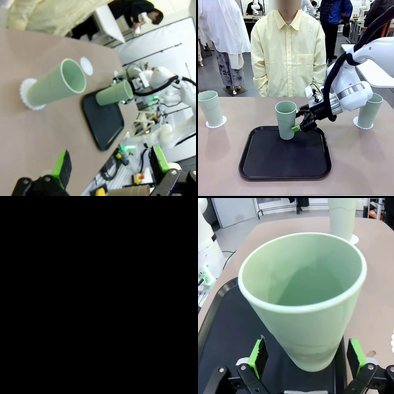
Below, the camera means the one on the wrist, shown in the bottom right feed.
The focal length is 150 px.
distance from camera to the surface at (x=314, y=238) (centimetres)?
12.4 centimetres.
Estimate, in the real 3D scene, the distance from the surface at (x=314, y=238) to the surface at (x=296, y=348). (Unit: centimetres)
9.3 centimetres.
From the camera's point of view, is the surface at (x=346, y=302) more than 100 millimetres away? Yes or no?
No.
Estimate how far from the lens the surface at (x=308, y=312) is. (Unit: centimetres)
6.9 centimetres.
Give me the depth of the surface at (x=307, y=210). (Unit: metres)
3.426 metres.
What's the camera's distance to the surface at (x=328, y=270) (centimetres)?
13.9 centimetres.
